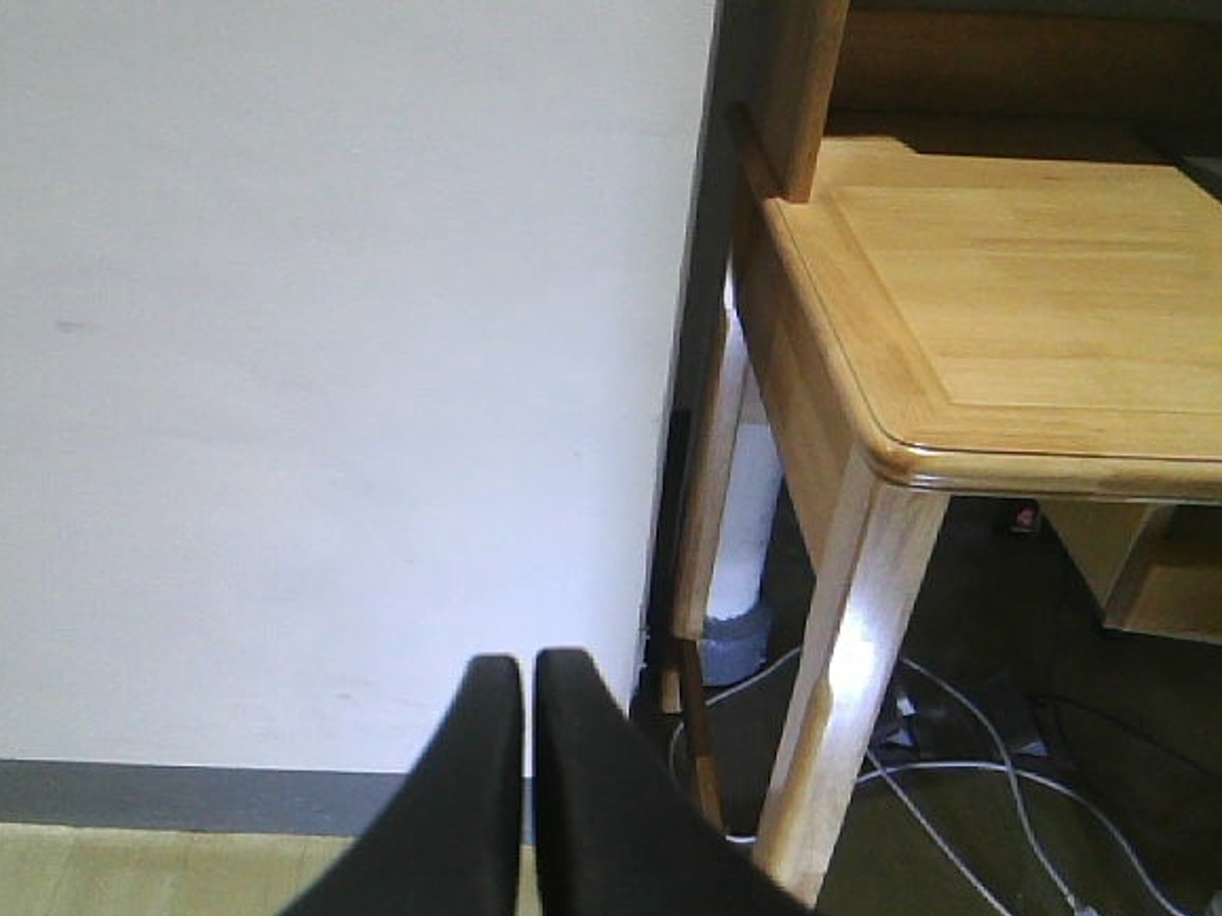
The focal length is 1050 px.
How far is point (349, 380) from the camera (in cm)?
81.3
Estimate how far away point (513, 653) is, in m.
0.986
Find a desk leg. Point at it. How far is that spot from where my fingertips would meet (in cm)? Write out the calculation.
Where the fingertips would meet: at (528, 722), depth ≈ 12.0 cm
Desk leg: at (883, 526), depth ≈ 53.0 cm
Forward = object depth − fingertip depth = 53.0 − 12.0 = 41.0 cm
Right of the fingertips ≈ 17.9 cm
Down from the fingertips ≈ 0.3 cm
Straight-line distance = √(forward² + right² + down²) = √(41.0² + 17.9² + 0.3²) = 44.7 cm
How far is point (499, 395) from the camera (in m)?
0.818
